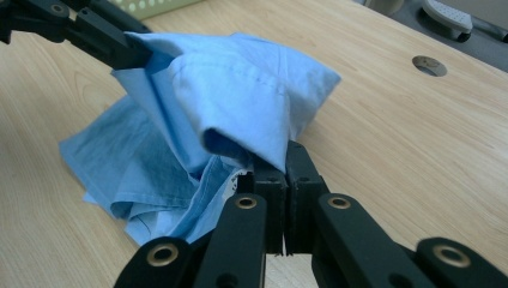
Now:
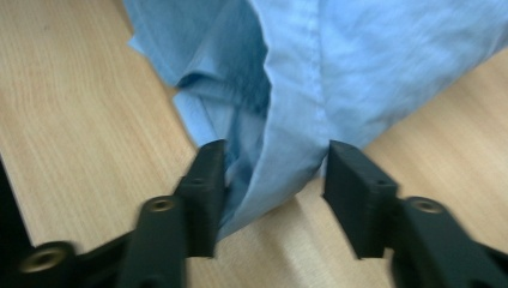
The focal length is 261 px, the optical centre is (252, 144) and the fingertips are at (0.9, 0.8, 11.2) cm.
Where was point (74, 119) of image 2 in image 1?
[31, 230]
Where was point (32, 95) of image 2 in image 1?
[4, 220]
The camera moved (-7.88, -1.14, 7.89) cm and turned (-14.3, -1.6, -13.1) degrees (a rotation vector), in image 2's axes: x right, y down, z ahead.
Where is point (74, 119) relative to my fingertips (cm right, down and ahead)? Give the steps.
Match in image 1: (31, 230)
Lens distortion: small, but there's too little parallax to triangulate reliably
Depth ≈ 12.4 cm
Right of the camera = (x - centre x) · depth / focal length = (74 - 252) · 12.4 / 261 = -8.5 cm
Down from the camera = (y - centre y) · depth / focal length = (119 - 144) · 12.4 / 261 = -1.2 cm
From the fingertips = (right, down, depth) - fingertips = (-8.5, -1.2, 12.4) - (0.9, 0.8, 11.2) = (-9.4, -2.0, 1.2) cm
Between the fingers? no
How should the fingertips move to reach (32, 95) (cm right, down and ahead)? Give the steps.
Match in image 1: (4, 220)
Lens distortion: small, but there's too little parallax to triangulate reliably
Depth ≈ 12.4 cm
Right of the camera ≈ -10.6 cm
Down from the camera ≈ -2.4 cm
From the fingertips = (right, down, depth) - fingertips = (-10.6, -2.4, 12.4) - (0.9, 0.8, 11.2) = (-11.5, -3.2, 1.2) cm
Between the fingers? no
